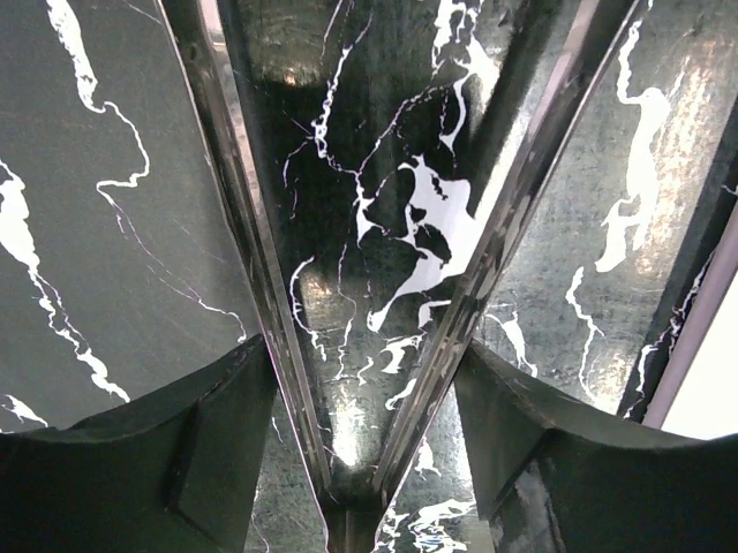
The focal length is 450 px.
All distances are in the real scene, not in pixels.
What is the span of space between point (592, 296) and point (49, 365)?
18.6cm

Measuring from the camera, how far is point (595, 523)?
0.061 meters

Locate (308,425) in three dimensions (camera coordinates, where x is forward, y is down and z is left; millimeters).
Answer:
(172, 56, 24)

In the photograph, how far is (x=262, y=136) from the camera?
4.58 inches

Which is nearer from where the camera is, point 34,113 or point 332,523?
point 34,113

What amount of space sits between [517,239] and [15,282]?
0.503 feet

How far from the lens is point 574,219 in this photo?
0.423ft

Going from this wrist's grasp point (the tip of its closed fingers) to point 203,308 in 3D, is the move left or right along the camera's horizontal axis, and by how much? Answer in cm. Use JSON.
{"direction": "left", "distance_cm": 5.2}

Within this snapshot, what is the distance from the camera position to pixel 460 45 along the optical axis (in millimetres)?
106

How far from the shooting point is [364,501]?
0.649ft

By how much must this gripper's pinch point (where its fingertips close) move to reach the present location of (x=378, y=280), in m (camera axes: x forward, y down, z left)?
(-0.010, -0.019, -0.004)

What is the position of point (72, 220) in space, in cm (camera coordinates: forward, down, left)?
(12.9, -1.7, 8.6)

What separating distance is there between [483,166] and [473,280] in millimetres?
36

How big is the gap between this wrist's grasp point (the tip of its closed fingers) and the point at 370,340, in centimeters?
0.3

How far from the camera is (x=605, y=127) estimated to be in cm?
11.6

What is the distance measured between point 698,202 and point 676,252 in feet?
0.053

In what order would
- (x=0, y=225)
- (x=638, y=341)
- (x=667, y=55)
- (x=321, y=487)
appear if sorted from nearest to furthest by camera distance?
(x=667, y=55) → (x=0, y=225) → (x=638, y=341) → (x=321, y=487)

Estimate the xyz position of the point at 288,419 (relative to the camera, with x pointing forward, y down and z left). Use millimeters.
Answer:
(171, 53, 31)

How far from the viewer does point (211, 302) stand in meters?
0.143

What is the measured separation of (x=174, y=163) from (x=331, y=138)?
4.3 cm

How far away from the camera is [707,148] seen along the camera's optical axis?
0.388ft

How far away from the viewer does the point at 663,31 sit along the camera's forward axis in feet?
0.342

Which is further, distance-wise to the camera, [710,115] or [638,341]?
[638,341]

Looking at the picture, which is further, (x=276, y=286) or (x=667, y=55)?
(x=276, y=286)

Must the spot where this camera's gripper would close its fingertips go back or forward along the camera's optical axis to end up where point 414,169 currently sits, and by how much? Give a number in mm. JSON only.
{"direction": "back", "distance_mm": 28}

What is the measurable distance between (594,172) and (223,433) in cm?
11.4

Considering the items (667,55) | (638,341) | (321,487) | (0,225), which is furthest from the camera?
(321,487)
